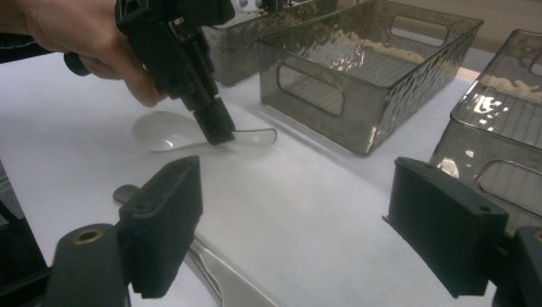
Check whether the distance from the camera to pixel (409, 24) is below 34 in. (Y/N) Y
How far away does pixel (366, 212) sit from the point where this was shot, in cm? Close to 22.5 cm.
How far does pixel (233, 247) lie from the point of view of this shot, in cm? Pixel (233, 247) sits about 20.2 cm away.
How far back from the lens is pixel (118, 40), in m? Roughly 0.200 m.
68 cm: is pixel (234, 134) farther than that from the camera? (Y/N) N
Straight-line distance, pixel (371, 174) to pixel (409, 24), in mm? 291 mm
